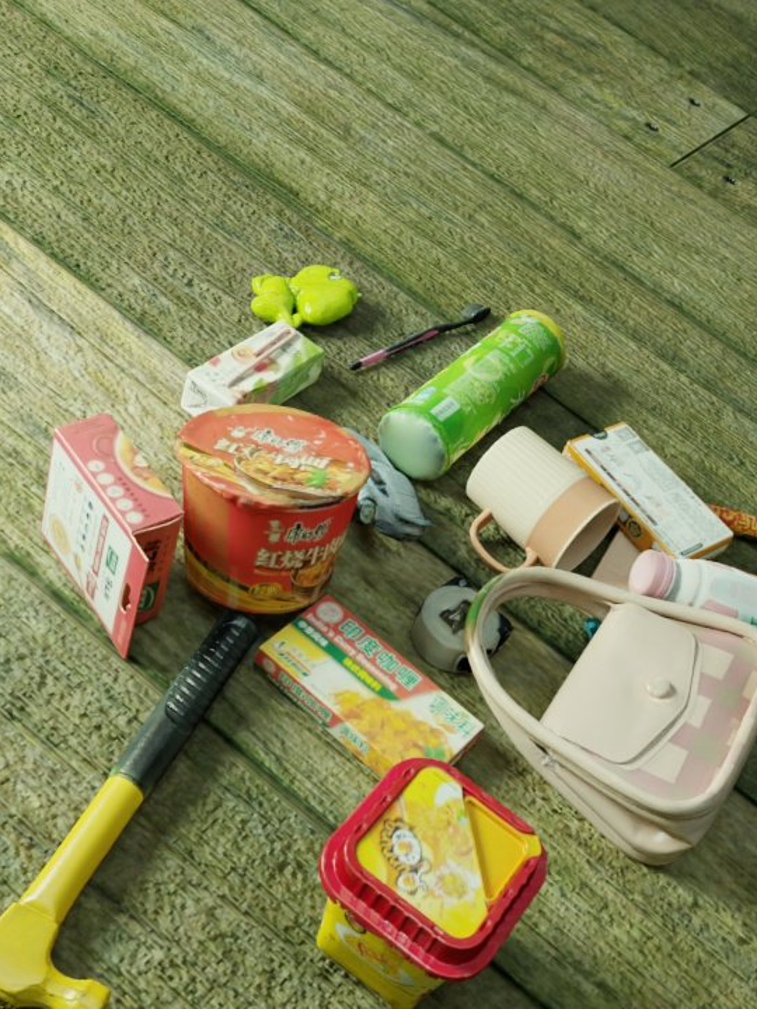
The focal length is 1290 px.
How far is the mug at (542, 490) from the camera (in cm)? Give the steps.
Opposite edges: (474, 467), (586, 557)
True span across the line of sight ~ 12.1 cm
Apparent span = sqrt((586 - 474)**2 + (557 - 467)**2) = 144 px
Distance from the camera = focal length * true span / apparent span = 1290 * 12.1 / 144 = 108.4 cm
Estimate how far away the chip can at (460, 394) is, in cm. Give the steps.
Opposite edges: (392, 463), (551, 321)
True span across the line of sight ~ 19.1 cm
Apparent span = sqrt((551 - 392)**2 + (463 - 321)**2) = 213 px
Distance from the camera = focal length * true span / apparent span = 1290 * 19.1 / 213 = 115.7 cm
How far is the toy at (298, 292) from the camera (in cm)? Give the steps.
Opposite edges: (250, 301), (360, 294)
True span across the line of sight ~ 10.1 cm
Apparent span = sqrt((360 - 250)**2 + (301 - 294)**2) = 110 px
Distance from the camera = focal length * true span / apparent span = 1290 * 10.1 / 110 = 118.4 cm
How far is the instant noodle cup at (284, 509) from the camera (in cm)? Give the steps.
Opposite edges: (272, 404), (272, 614)
True span across the line of sight ~ 15.4 cm
Apparent span = 614 - 404 = 210 px
Distance from the camera = focal length * true span / apparent span = 1290 * 15.4 / 210 = 94.6 cm
